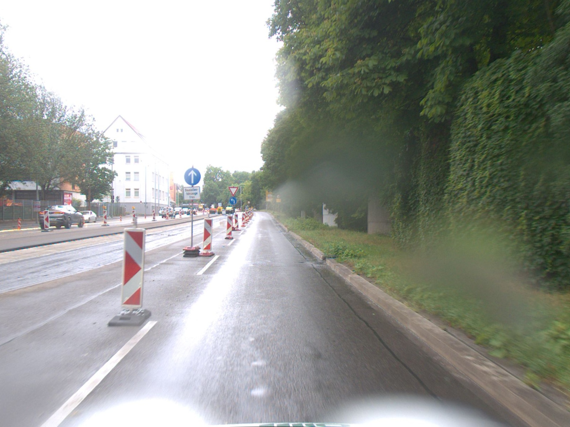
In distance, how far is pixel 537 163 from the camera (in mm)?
9997

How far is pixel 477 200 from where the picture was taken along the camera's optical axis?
11.3 m

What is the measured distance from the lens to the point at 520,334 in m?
5.93

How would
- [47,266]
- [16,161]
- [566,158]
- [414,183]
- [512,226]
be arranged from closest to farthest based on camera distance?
[566,158], [512,226], [47,266], [414,183], [16,161]

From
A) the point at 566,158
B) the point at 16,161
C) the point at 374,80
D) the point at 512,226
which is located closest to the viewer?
the point at 566,158

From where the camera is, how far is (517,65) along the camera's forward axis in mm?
10393

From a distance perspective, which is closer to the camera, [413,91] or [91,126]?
[413,91]

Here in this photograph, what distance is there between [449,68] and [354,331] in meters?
6.61

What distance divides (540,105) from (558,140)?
78 centimetres

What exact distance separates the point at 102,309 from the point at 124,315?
315 millimetres

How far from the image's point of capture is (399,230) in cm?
2156

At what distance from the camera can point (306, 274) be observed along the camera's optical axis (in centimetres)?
1470

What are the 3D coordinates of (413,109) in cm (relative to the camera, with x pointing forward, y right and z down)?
(1778, 396, -307)

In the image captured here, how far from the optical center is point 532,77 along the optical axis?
31.1 ft

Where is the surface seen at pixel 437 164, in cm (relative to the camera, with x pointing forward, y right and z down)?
(1596, 422, -129)

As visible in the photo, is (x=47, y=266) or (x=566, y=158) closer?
(x=566, y=158)

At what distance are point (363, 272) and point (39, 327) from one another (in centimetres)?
774

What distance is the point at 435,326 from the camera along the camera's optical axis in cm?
733

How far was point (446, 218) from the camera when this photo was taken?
15539 millimetres

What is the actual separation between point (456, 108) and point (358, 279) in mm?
4075

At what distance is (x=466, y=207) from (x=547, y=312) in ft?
16.5

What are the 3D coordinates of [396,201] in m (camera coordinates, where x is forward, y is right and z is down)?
(21.72, 4.20, -0.41)
